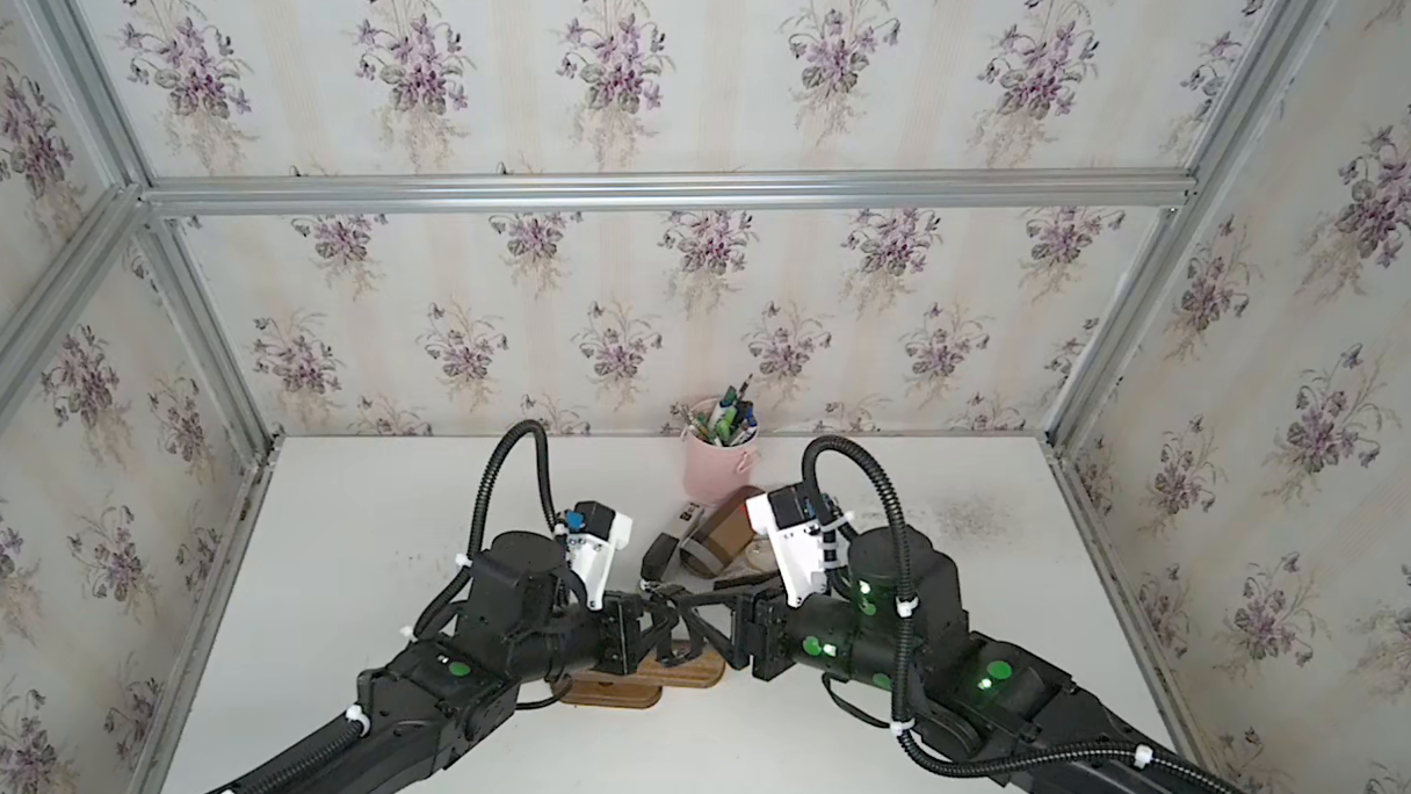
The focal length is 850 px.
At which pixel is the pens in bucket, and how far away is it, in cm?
(732, 420), 106.9 cm
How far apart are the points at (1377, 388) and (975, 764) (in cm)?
57.8
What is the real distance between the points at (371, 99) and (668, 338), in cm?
45.6
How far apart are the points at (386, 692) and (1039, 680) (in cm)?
42.9
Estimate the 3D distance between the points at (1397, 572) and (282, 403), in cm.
127.5
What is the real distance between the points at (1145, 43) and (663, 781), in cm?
91.5
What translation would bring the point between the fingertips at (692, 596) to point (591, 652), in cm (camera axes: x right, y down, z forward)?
-8.5, 4.5, -2.6
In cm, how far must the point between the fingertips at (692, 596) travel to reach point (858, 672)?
16.6
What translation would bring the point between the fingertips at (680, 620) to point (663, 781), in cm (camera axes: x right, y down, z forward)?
-1.3, 18.5, 11.3
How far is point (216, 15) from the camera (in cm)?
83.3
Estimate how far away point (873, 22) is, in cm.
86.6
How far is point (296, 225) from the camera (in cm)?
100.5
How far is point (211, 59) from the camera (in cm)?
86.5
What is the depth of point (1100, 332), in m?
1.133
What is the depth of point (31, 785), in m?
0.801
